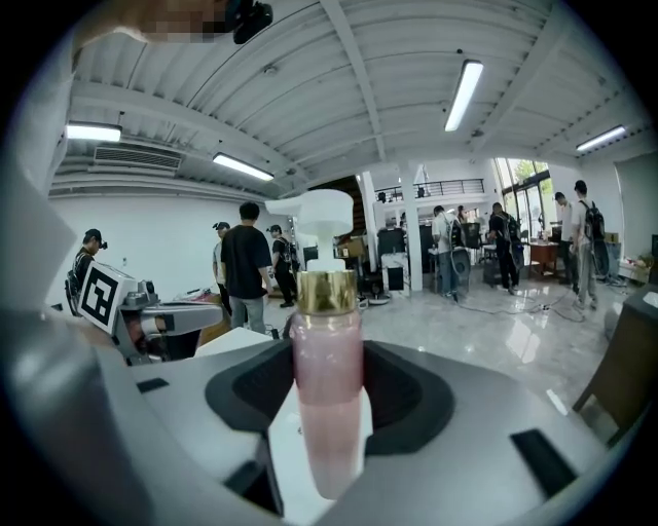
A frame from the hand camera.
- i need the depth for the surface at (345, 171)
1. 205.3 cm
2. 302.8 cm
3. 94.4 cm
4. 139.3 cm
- 2.
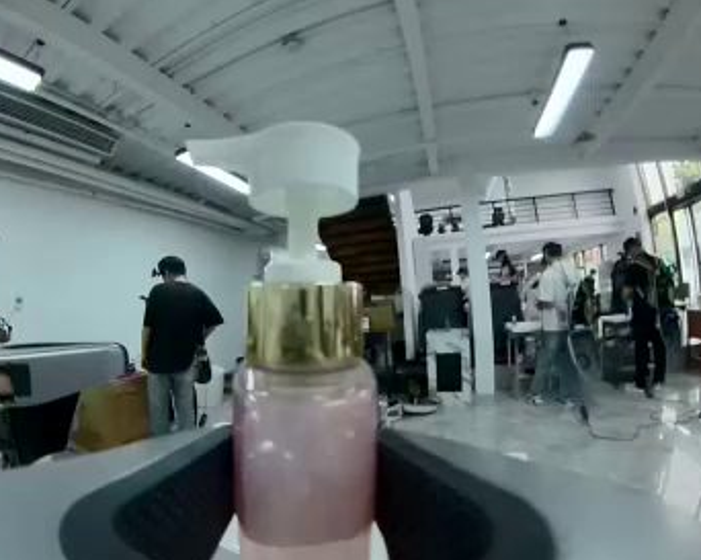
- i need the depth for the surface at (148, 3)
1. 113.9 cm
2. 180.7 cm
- 1.
